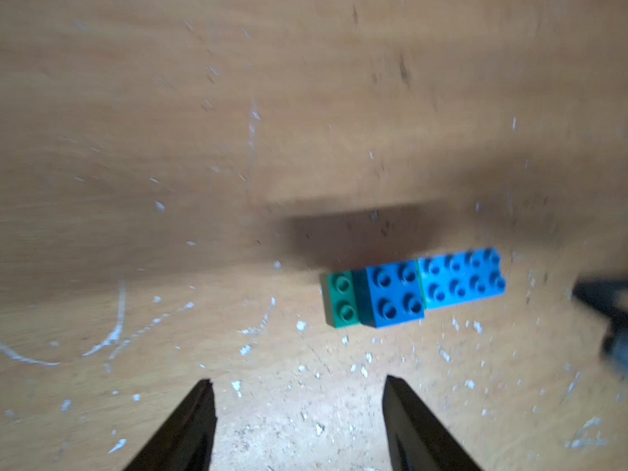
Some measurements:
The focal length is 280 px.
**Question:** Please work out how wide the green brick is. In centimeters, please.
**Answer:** 1.9 cm

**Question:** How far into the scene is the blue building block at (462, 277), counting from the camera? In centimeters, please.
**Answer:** 18.3 cm

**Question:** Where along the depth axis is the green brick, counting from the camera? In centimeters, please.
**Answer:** 17.1 cm

